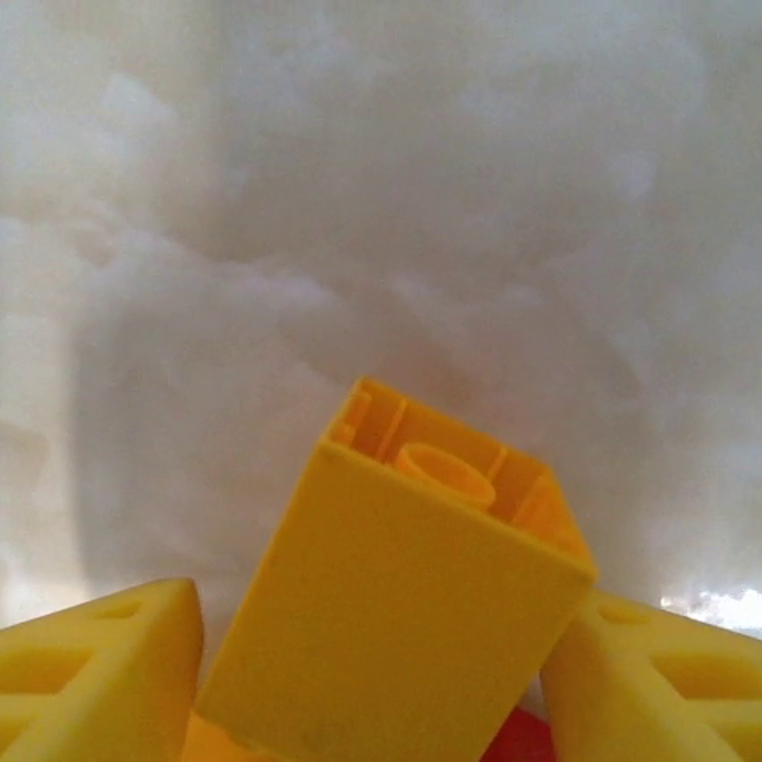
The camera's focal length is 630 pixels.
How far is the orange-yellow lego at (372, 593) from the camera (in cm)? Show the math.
Actual size ≈ 3.1 cm
Opposite edges: (270, 544), (533, 671)
Apparent size = sqrt((533 - 270)^2 + (671 - 544)^2) = 292 px
Distance from the camera = focal length * actual size / apparent size = 630 * 3.1 / 292 = 6.7 cm
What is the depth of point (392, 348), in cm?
9.2
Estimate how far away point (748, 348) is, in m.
0.085
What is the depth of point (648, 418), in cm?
8.9
